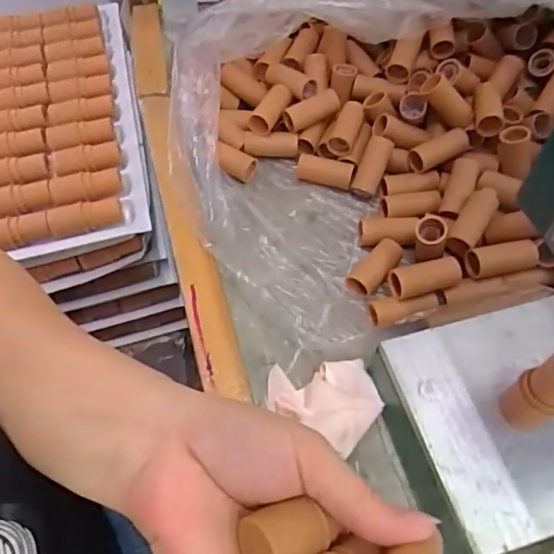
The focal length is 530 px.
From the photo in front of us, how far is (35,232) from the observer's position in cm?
42.9

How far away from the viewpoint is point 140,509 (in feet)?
0.660

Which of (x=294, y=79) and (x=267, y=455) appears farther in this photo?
(x=294, y=79)

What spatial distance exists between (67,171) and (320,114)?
0.721 feet

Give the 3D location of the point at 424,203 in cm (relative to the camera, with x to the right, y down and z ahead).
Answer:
(11.6, -5.8, 41.5)

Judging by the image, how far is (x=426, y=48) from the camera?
461 millimetres

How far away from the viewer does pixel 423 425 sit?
28.5cm

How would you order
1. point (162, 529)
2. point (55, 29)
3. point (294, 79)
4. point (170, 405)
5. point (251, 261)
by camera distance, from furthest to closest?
point (55, 29), point (294, 79), point (251, 261), point (170, 405), point (162, 529)

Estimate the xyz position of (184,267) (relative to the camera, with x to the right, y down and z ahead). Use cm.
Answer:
(-6.6, -0.7, 37.6)

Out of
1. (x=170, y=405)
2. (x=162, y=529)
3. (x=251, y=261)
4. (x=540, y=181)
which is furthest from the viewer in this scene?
(x=251, y=261)

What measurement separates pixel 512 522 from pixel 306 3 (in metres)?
0.350

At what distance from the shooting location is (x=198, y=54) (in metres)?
0.429

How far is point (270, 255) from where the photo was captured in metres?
0.402

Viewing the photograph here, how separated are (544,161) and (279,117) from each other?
31.2cm

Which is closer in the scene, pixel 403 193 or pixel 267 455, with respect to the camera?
pixel 267 455

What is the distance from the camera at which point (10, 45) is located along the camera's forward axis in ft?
1.718

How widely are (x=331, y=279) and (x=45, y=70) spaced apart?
351 millimetres

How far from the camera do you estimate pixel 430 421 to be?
0.939 feet

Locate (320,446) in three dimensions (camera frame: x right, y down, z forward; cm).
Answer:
(1.7, 6.7, 20.8)

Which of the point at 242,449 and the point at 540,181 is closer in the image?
the point at 540,181

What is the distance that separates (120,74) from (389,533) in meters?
0.494

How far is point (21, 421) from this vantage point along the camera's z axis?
0.222 meters

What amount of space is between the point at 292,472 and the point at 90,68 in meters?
0.448
